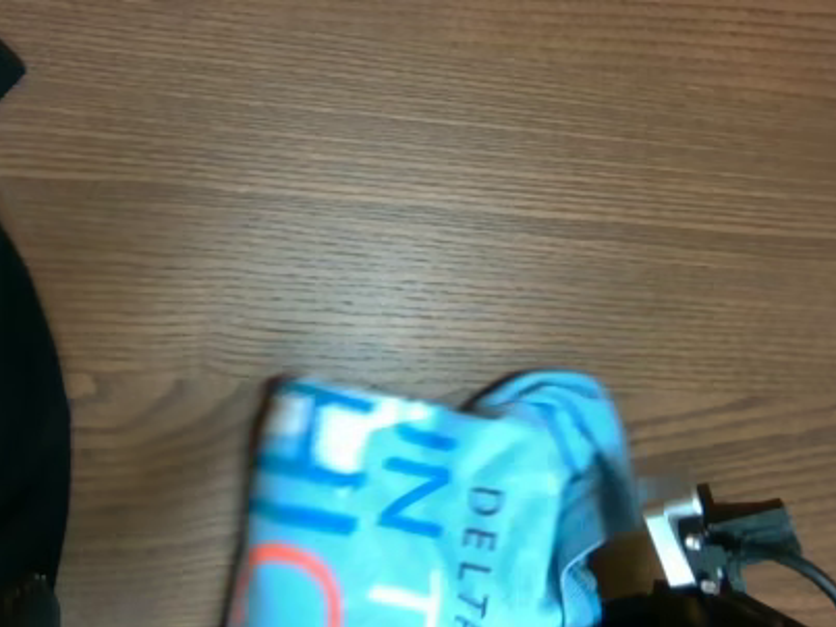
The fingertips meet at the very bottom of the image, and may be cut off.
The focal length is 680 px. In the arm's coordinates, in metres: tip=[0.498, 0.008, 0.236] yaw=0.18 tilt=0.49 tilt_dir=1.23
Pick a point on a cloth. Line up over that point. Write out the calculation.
Cloth: pixel (434, 511)
Going straight down, the gripper lands at: (256, 426)
Error right in the image: about 0.086 m
Error up in the image: about -0.042 m
Image right, in the arm's axes = (cos(yaw), sin(yaw)) = (cos(0.18), sin(0.18)) = (0.984, 0.179)
Image up, in the arm's axes = (-sin(yaw), cos(yaw)) = (-0.179, 0.984)
Move = error right * image right + error up * image up = 0.086 * (0.984, 0.179) + (-0.042) * (-0.179, 0.984) = (0.092, -0.026) m
Target = tip + move = (0.498, 0.008) + (0.092, -0.026) = (0.590, -0.018) m
Distance to move = sqrt(0.092^2 + (-0.026)^2) = 0.096 m
Already lined up (within 0.02 m)? 0.096 >= 0.02, so no
